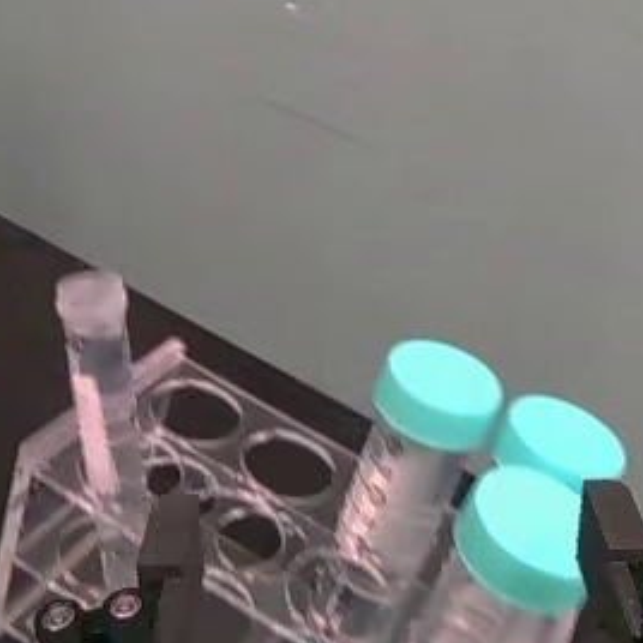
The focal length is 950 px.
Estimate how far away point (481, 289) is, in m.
0.79
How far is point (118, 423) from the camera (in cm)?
26.3
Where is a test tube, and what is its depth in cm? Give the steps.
Position in the image: (488, 629)
Opposite edges: (439, 579), (563, 624)
Size in pixels = √((563 - 439)² + (624 - 579)²) = 132 px
Real size ≈ 3.1 cm
Depth = focal length × real size / size in pixels = 950 × 3.1 / 132 = 22.3 cm
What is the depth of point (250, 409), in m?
0.31
